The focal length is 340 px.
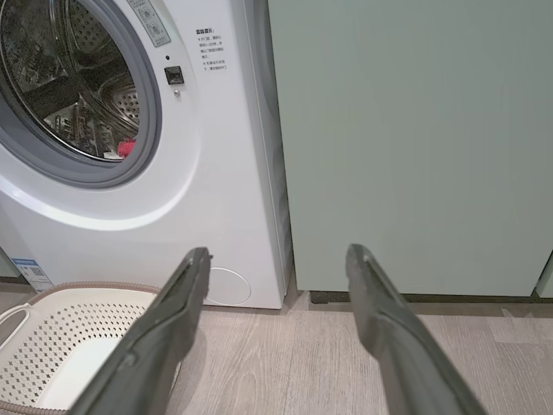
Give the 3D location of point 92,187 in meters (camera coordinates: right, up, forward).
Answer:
(-0.322, 0.034, 0.579)

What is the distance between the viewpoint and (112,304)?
63.1cm

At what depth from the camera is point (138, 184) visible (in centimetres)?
56.0

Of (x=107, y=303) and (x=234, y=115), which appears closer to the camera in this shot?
(x=234, y=115)

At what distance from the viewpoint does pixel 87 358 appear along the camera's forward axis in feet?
2.127

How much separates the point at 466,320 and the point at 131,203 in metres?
0.661

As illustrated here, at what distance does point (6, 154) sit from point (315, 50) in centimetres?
54.5

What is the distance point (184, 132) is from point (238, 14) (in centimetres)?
18.0

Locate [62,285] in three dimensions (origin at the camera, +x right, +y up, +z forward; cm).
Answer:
(-40.0, -14.5, 61.6)

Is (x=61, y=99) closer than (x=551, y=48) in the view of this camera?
No

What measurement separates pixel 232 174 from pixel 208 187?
0.048 m

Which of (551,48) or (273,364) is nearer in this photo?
(551,48)

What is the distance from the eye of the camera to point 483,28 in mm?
356

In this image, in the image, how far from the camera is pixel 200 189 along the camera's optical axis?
0.523m

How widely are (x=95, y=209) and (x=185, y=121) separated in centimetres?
26.9

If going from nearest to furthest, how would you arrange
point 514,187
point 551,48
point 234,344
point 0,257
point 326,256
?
point 551,48, point 514,187, point 326,256, point 234,344, point 0,257

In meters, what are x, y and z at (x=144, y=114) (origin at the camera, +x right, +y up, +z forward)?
(-0.191, 0.133, 0.476)

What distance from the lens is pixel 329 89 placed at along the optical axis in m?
0.414

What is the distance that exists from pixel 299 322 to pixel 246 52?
1.663ft

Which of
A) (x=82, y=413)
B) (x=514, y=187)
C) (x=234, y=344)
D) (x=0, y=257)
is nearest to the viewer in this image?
(x=82, y=413)

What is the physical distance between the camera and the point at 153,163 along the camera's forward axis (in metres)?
0.529

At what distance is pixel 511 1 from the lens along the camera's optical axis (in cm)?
33.9

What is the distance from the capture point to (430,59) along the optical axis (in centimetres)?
38.1
